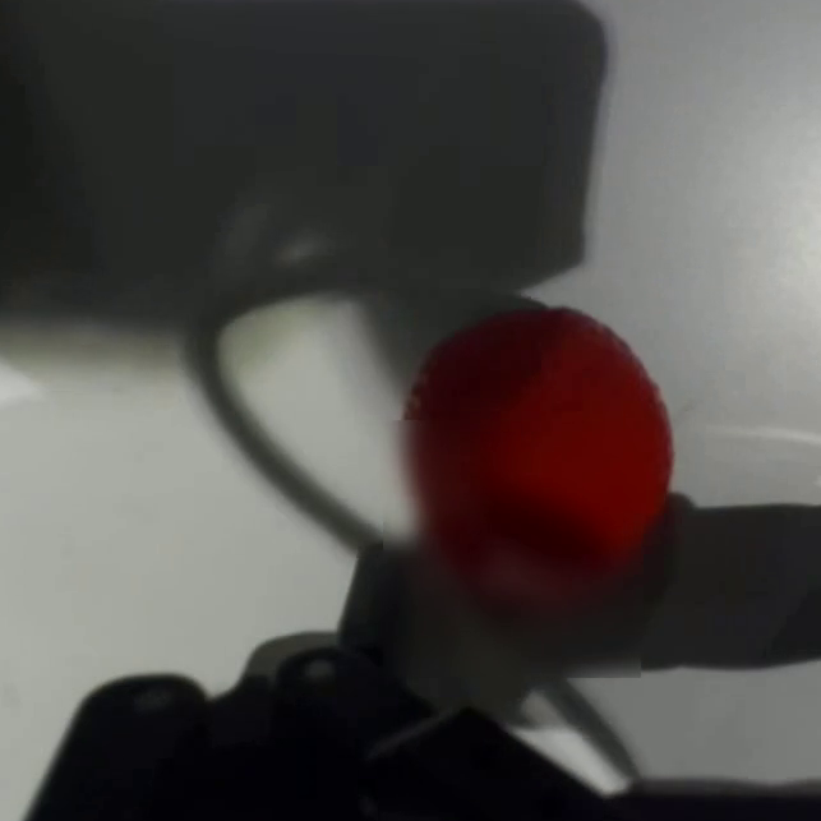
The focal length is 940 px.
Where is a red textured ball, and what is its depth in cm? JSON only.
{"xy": [539, 443], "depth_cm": 13.2}
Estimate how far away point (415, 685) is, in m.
0.187
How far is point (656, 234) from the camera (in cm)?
16.3
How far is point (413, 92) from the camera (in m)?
0.157
